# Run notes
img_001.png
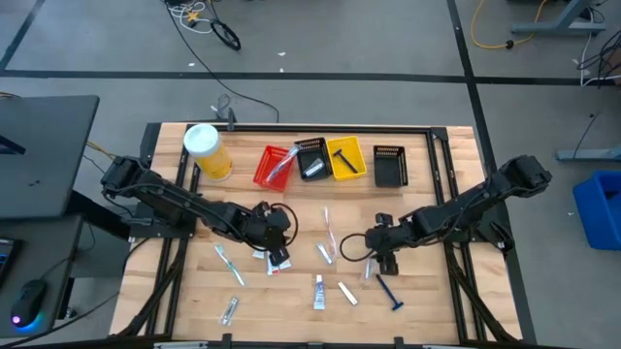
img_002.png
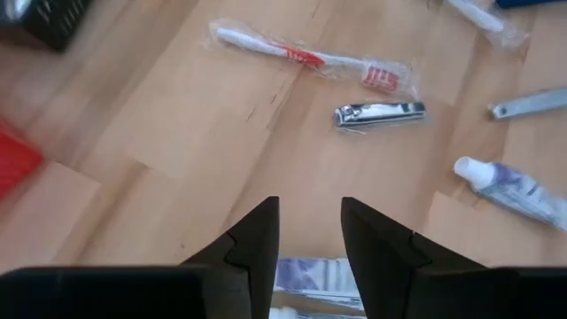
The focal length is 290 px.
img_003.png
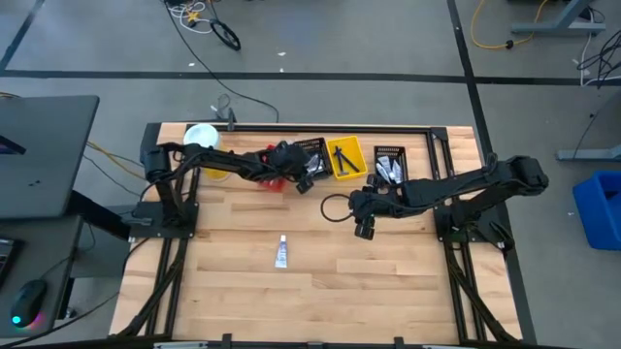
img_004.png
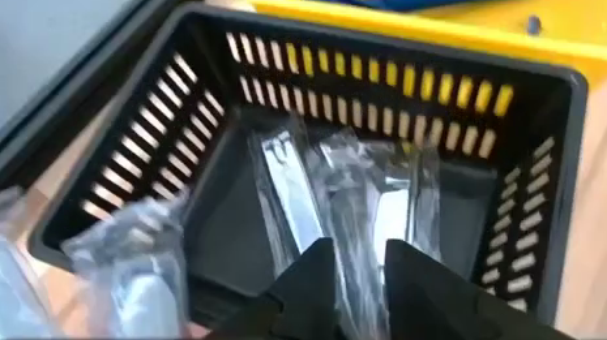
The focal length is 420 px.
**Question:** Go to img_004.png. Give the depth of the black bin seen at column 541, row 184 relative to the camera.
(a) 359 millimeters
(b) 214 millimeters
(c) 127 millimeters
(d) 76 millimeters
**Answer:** c

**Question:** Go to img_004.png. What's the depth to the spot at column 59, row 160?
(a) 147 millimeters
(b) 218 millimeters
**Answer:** b

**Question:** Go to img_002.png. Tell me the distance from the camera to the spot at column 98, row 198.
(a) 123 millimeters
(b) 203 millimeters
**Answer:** b

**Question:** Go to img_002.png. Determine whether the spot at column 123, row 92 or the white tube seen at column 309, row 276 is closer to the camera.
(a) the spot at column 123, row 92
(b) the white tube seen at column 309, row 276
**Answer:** b

